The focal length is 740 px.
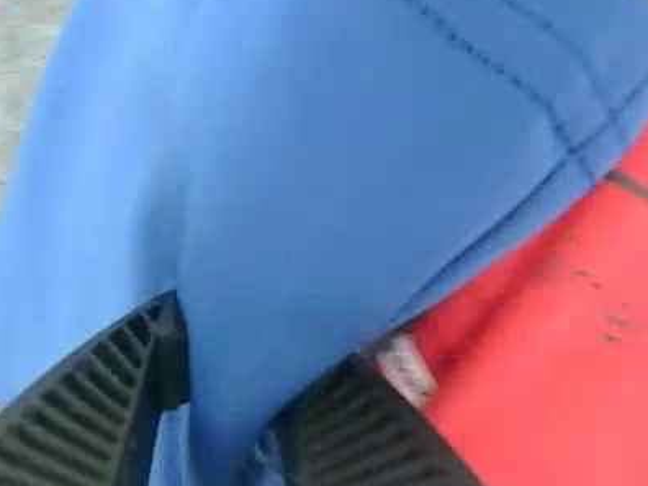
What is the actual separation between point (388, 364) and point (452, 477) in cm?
13.1

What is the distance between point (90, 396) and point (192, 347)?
0.074 ft

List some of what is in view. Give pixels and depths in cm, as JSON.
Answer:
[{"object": "red shirt", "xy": [616, 346], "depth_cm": 21.8}]

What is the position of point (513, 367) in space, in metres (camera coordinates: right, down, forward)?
(0.053, 0.035, 0.214)

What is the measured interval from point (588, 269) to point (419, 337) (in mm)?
51

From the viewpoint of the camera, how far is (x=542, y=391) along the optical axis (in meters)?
0.217

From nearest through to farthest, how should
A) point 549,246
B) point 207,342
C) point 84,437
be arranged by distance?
point 84,437 → point 207,342 → point 549,246

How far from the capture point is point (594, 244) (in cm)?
21.0

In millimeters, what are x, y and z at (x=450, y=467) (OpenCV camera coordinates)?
(16, 28, 95)

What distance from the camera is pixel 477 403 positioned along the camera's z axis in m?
0.214

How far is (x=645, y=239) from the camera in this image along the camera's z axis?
213 mm

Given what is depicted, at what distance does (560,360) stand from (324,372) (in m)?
0.123

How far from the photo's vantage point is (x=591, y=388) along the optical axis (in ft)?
0.720

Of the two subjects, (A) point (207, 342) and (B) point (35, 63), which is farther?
(B) point (35, 63)

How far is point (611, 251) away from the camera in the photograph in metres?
0.211

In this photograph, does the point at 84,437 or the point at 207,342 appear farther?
the point at 207,342

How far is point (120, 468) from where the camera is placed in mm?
92

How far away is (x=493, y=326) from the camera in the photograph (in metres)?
0.212
